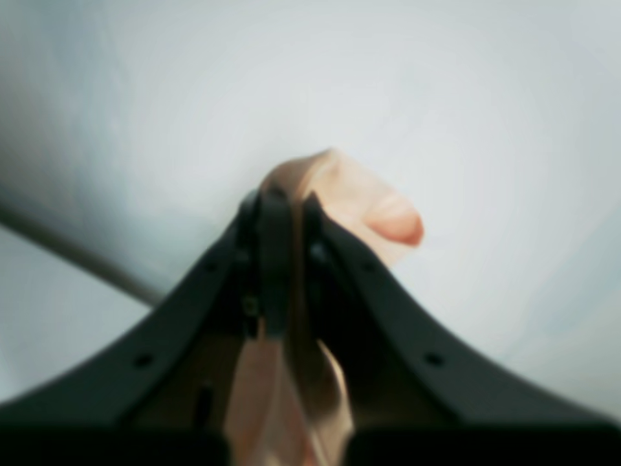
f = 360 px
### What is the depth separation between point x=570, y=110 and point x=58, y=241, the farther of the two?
15.5 centimetres

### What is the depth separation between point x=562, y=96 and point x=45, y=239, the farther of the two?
15.3 centimetres

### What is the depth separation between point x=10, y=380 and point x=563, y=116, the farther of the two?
9.7 centimetres

